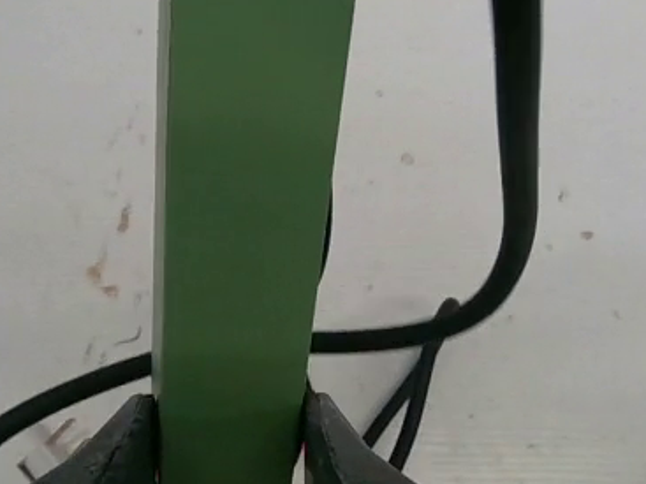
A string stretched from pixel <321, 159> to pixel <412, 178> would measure 28.8 centimeters.
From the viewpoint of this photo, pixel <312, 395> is 13.6 centimeters away.
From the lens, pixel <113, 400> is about 32.4 centimeters away.
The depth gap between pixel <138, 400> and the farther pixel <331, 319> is 22.1 centimeters.
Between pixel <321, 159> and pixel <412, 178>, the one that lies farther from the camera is pixel <412, 178>.
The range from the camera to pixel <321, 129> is 11.3 centimeters.
